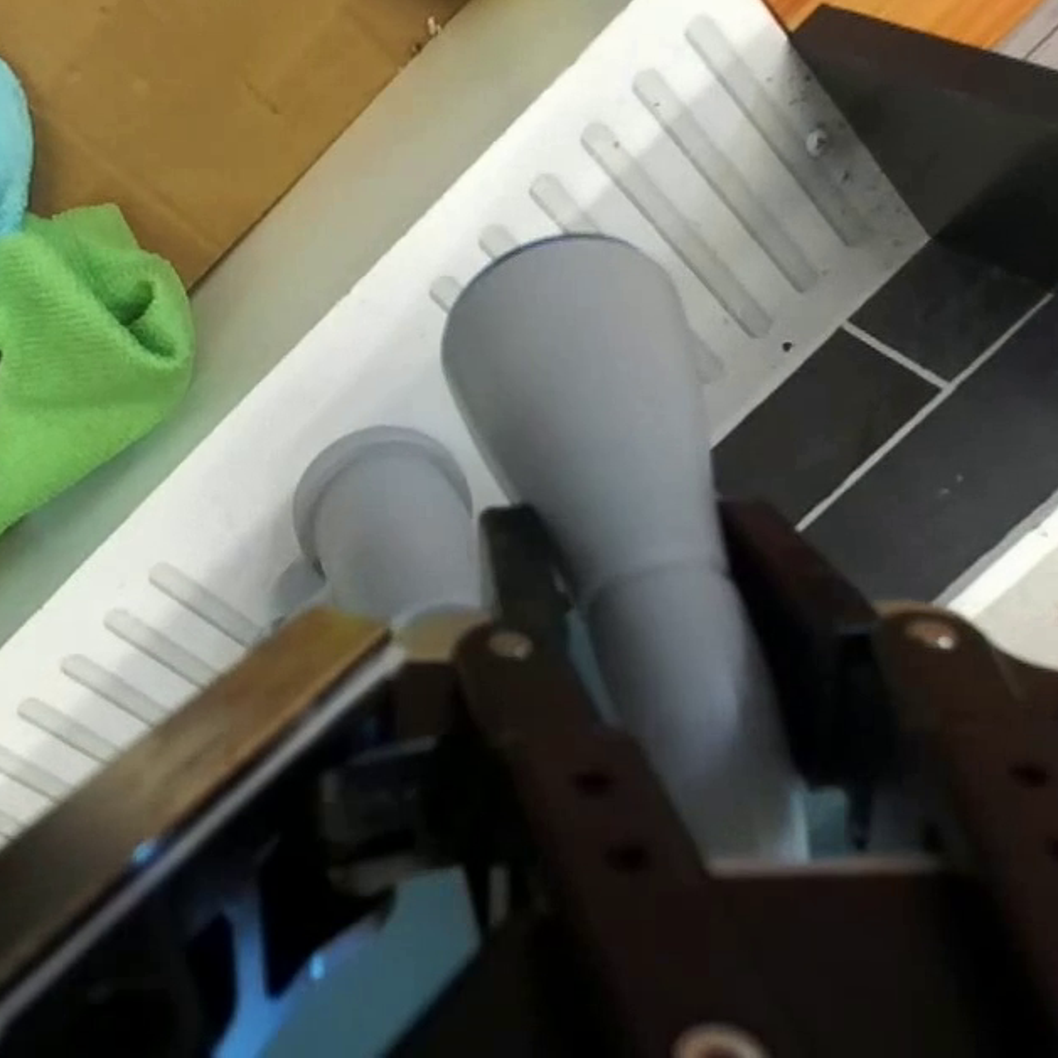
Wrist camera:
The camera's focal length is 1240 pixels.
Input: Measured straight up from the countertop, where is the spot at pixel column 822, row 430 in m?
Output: 0.024 m
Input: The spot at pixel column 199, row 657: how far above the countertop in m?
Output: 0.000 m
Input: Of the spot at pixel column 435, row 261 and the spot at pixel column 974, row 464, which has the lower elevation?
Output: The spot at pixel column 435, row 261
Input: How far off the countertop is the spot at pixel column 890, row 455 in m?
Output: 0.048 m
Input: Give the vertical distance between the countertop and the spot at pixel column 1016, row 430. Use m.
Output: 0.070 m
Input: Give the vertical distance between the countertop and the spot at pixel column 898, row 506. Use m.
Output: 0.062 m
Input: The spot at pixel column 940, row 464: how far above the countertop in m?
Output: 0.062 m
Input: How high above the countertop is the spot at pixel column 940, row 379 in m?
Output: 0.041 m
